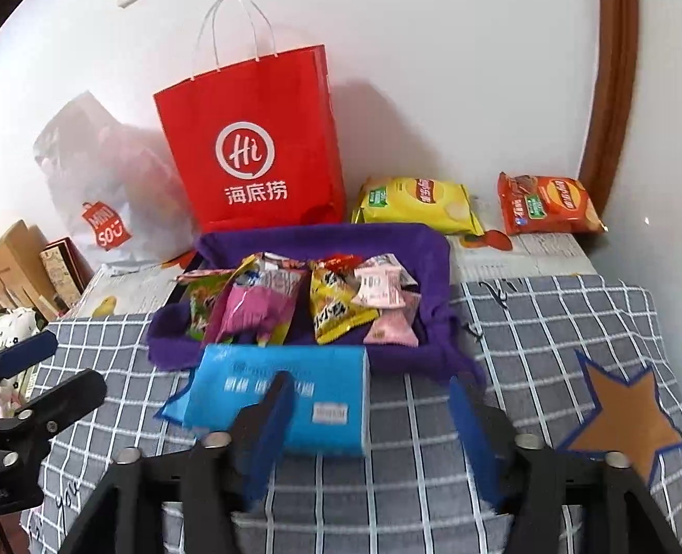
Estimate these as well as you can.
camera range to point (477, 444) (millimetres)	72
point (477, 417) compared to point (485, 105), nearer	point (477, 417)
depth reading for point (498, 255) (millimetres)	408
